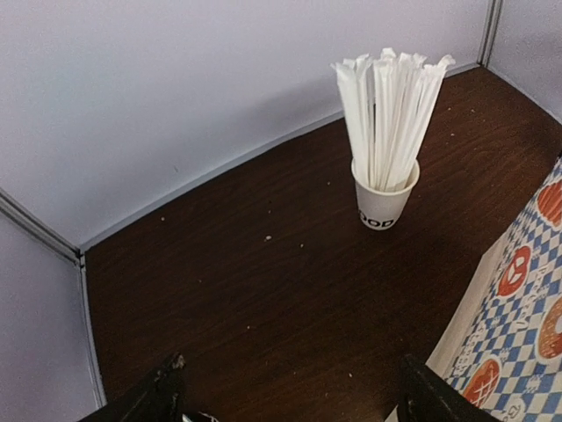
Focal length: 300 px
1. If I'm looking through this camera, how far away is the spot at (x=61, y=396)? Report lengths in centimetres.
30.3 cm, roughly.
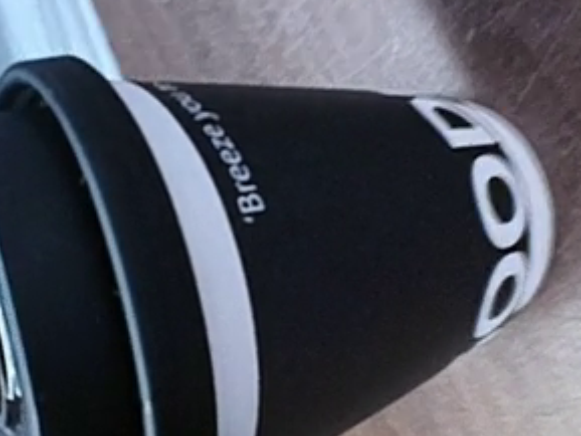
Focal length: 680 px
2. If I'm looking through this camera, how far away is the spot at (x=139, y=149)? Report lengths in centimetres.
8.7 cm, roughly.
